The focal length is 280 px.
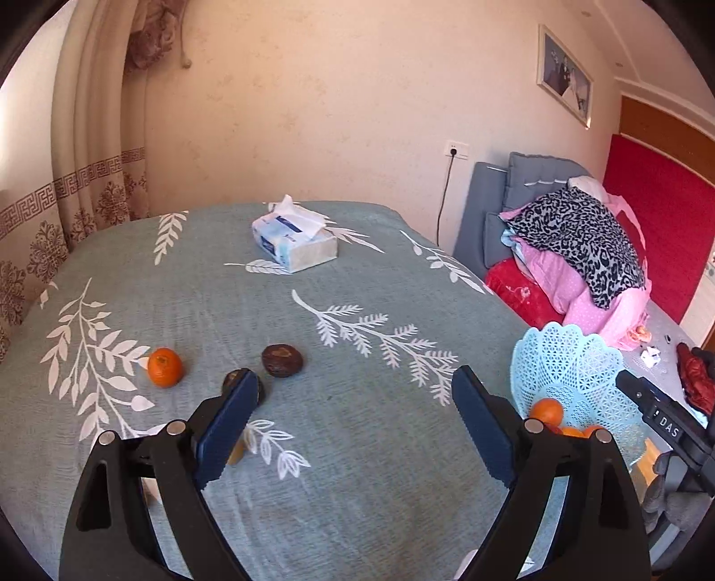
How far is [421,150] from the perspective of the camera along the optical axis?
1257 millimetres

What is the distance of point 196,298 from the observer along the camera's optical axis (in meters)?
0.33

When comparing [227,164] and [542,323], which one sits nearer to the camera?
[227,164]

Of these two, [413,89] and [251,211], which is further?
[413,89]

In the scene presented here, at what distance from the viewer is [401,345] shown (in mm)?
318

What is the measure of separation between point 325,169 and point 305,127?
219mm

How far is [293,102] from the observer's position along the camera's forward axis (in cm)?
91.8

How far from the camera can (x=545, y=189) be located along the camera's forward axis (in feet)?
4.45

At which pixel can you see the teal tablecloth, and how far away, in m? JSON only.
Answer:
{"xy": [358, 447], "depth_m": 0.210}

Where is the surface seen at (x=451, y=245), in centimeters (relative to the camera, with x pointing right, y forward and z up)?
(63.6, 170.5, 32.5)

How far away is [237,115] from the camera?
863mm

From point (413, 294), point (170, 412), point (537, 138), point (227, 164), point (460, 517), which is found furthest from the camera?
point (537, 138)

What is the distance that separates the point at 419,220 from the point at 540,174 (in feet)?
2.90

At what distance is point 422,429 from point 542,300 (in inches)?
51.51

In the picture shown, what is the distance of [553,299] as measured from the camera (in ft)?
3.64

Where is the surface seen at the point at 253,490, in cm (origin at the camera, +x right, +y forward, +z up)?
(-7.8, 16.3, -15.2)

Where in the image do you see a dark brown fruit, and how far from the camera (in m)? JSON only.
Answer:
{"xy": [283, 360], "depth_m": 0.252}

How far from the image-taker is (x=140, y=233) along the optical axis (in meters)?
0.42

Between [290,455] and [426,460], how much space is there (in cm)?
11.6

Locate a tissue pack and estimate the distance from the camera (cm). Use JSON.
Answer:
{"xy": [295, 242], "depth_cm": 38.8}
